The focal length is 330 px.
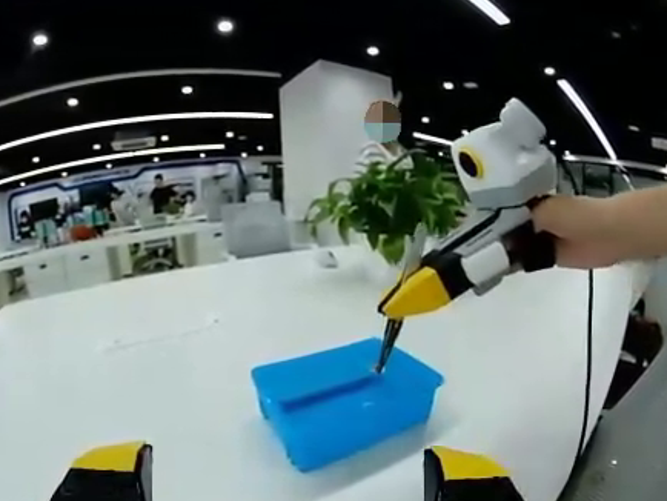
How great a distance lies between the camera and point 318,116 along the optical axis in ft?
10.21

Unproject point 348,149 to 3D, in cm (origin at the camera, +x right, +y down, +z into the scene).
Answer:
(16.5, -102.3, 318.6)

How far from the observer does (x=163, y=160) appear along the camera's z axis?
4505 millimetres

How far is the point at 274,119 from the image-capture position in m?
4.98

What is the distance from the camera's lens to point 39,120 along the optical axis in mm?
2872

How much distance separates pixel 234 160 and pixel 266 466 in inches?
202.02

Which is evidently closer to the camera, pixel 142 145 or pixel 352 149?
pixel 352 149

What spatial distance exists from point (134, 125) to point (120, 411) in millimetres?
5347

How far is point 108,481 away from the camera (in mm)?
56

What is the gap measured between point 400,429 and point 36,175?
20.257ft

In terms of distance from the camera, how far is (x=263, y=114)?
4780 millimetres

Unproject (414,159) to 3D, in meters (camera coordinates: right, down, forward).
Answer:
(0.205, -0.231, 0.776)

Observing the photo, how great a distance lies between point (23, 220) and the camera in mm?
3355

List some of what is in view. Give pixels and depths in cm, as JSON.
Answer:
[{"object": "potted plant", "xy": [388, 199], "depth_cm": 72.1}]

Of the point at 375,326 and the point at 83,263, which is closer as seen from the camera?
the point at 375,326

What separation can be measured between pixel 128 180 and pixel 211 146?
4.759 ft

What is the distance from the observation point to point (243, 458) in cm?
24.6

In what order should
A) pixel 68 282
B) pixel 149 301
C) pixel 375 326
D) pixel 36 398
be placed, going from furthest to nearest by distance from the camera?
pixel 68 282 > pixel 149 301 > pixel 375 326 > pixel 36 398
